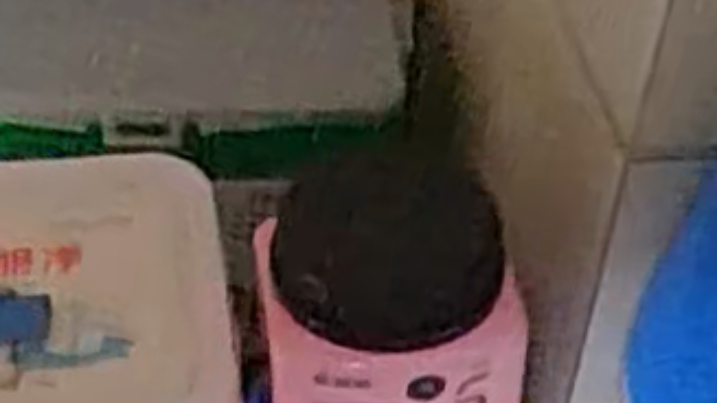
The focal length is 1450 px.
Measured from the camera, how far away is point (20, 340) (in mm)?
492

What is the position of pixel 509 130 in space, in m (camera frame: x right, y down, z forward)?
(0.064, -0.030, 0.620)

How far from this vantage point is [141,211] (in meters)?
0.56

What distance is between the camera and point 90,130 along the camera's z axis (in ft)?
1.90

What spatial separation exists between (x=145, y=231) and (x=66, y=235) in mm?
30

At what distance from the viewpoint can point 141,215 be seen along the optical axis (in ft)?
1.82

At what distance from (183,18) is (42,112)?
0.283 ft

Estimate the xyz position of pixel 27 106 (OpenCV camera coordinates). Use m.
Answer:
(-0.132, -0.038, 0.580)

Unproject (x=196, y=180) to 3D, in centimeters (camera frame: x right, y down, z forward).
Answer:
(-6.3, -0.8, 56.9)

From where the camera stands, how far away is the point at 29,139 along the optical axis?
581 mm

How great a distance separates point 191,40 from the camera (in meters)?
0.61

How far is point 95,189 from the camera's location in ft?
1.84

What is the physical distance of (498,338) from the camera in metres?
0.47

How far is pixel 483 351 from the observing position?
1.538ft

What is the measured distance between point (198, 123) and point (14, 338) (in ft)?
0.45

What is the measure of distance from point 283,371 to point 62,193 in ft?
0.45
